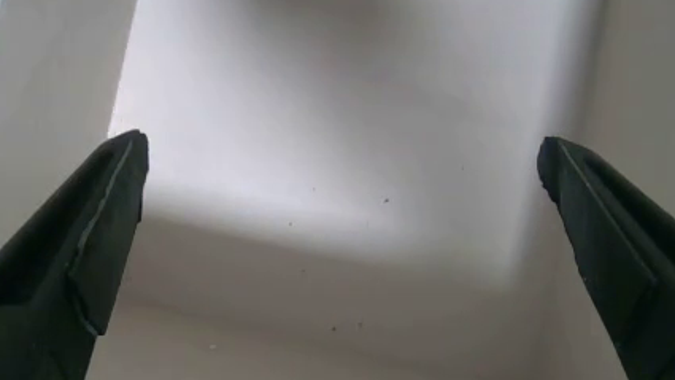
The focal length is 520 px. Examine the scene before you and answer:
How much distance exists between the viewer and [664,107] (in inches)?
9.35

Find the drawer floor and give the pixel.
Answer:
(343, 85)

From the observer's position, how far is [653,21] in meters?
0.26

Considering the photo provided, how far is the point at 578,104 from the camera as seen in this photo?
0.30 meters

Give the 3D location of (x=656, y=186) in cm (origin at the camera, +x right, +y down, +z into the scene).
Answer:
(13.9, -0.2, 23.2)

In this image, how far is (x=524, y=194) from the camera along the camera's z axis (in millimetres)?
307

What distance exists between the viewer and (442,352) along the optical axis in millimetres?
321

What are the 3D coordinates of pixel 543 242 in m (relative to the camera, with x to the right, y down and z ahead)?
(0.120, 0.030, 0.309)

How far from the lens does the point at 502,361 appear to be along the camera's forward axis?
320 mm

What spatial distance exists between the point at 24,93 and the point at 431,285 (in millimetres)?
239

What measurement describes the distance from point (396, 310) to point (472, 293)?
0.05 m

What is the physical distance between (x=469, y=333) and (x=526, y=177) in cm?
9.9

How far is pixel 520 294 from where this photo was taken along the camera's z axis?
31.5 cm

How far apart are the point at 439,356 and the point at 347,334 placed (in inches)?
2.26

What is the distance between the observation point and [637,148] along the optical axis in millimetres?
252
